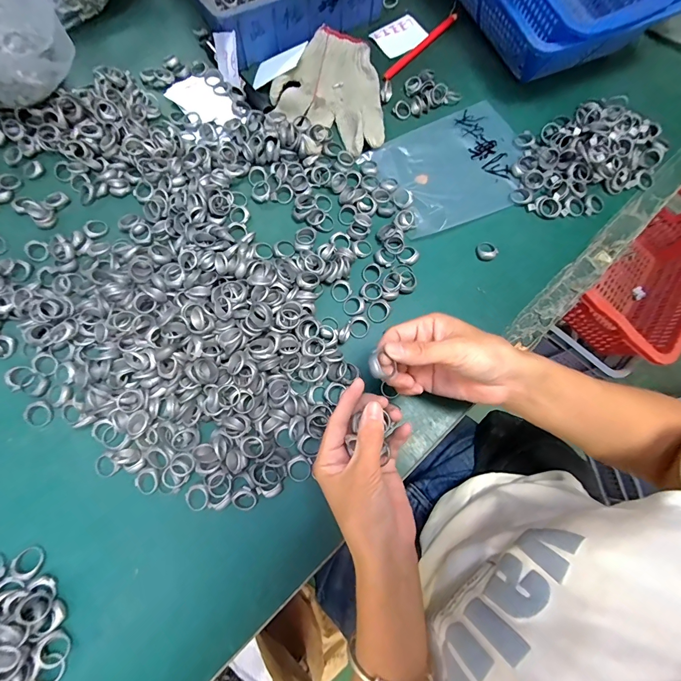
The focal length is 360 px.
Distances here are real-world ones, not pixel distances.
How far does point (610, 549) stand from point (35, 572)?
1.433 feet

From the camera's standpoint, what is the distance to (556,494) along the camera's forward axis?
389 mm

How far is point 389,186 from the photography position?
1.415 ft

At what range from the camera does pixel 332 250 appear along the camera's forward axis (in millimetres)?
400

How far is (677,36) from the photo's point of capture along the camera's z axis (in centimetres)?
50.6

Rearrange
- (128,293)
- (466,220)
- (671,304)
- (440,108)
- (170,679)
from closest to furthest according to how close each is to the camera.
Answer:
(170,679), (128,293), (466,220), (440,108), (671,304)

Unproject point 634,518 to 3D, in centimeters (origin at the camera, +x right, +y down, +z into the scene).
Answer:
(17.9, 10.8, 22.2)

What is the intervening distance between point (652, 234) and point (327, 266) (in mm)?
1060

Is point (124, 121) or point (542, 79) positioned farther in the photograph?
point (542, 79)

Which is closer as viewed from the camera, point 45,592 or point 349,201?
point 45,592

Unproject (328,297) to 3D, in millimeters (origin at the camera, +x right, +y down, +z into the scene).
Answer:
(-13, -46, 390)

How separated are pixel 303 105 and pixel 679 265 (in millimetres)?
1045

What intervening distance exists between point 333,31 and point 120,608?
2.273ft

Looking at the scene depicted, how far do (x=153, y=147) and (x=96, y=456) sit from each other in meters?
0.344

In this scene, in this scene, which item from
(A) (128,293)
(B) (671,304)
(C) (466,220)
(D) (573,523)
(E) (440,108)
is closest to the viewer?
(D) (573,523)

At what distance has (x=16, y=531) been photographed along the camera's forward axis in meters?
0.322

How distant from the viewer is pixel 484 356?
0.275 metres

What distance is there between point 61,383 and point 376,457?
0.320m

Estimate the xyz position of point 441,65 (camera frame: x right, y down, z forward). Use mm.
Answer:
(139, -377, 500)

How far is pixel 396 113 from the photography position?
0.471 metres

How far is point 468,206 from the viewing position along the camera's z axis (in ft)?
1.376

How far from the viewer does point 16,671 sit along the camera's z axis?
278mm

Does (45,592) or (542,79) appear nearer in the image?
(45,592)
